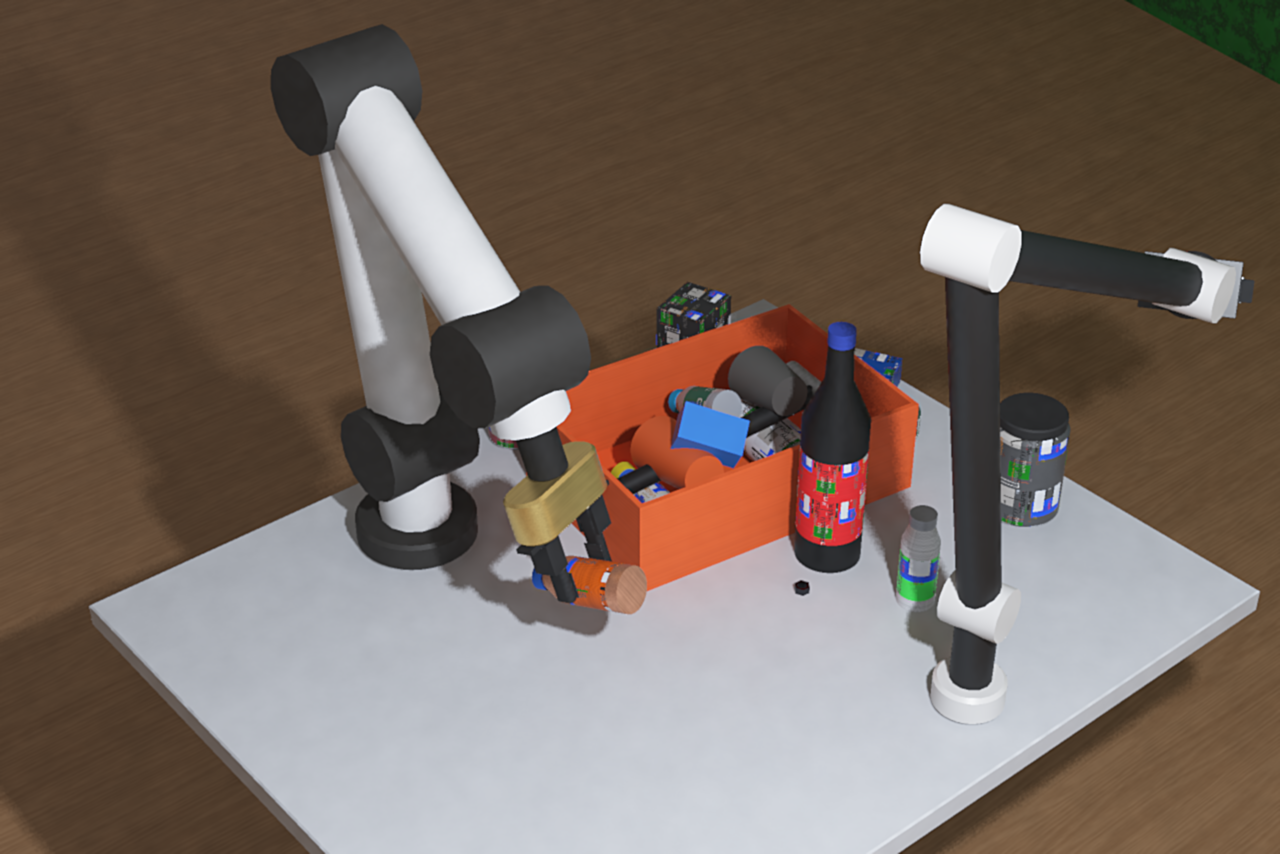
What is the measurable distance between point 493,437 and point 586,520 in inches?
17.30

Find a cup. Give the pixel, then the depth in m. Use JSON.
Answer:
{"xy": [767, 381], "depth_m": 2.392}

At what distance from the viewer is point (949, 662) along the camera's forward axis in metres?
2.13

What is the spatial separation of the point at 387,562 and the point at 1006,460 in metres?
0.71

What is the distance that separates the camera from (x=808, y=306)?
4009 mm

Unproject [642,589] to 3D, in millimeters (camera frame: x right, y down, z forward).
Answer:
(3, 165, 2081)

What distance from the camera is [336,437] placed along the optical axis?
3.64 m

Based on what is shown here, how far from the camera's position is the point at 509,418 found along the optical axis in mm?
1972

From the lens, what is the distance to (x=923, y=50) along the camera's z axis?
4.98 m

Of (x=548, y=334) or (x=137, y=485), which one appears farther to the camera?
(x=137, y=485)

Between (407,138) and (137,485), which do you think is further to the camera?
(137,485)

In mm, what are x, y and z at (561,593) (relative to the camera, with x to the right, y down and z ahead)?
(-79, 168, 2074)

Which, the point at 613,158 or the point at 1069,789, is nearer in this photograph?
the point at 1069,789

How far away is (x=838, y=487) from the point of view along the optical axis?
88.26 inches

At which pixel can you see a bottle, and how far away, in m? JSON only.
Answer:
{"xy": [602, 584], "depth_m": 2.060}

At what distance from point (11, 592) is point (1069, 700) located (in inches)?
73.11

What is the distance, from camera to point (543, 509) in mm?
2006

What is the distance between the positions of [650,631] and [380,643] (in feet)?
0.96

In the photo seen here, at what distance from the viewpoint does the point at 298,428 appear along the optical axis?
3.67 m
